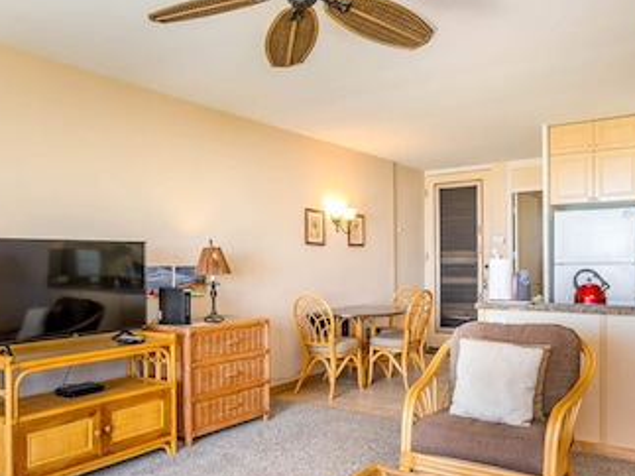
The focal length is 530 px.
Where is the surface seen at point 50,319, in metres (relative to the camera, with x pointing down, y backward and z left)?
(0.47, -3.08, 1.50)

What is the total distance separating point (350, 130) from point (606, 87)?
7.30 feet

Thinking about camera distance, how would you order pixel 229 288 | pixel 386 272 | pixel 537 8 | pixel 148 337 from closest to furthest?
pixel 537 8 → pixel 148 337 → pixel 229 288 → pixel 386 272

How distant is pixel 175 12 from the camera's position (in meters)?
2.15

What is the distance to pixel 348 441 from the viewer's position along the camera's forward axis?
3520 mm

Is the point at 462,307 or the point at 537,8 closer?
the point at 537,8

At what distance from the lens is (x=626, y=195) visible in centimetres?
451

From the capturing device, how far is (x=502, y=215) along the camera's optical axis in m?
6.65

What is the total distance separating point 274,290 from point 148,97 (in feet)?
6.52

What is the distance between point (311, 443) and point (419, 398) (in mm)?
1151

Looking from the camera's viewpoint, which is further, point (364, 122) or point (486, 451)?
point (364, 122)

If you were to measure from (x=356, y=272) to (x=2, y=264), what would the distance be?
382cm

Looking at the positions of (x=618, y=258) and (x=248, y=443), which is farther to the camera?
(x=618, y=258)

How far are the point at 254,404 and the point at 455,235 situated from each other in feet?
13.4

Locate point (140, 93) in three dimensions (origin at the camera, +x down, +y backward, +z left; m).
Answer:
(-1.03, -3.96, 1.26)

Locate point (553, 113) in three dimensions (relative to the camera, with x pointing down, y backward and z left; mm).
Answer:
(-1061, -4522, -2034)

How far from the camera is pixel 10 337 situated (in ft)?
9.56

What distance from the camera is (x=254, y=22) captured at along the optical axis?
287 centimetres

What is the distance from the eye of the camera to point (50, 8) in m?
2.75

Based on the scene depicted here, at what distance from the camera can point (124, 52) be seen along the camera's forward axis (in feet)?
10.8

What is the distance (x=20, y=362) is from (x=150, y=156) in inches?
70.0

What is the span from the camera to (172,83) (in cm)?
386

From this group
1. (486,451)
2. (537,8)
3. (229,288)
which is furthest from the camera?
(229,288)
